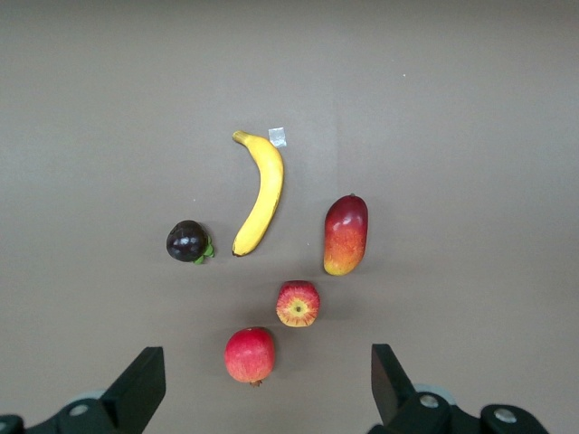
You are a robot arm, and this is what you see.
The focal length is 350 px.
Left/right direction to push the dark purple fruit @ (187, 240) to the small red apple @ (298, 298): right.
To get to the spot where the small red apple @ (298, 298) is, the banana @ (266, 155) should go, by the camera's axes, 47 mm to the right, 206 mm down and 8 mm back.
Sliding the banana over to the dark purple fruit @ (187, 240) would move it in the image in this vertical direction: down.
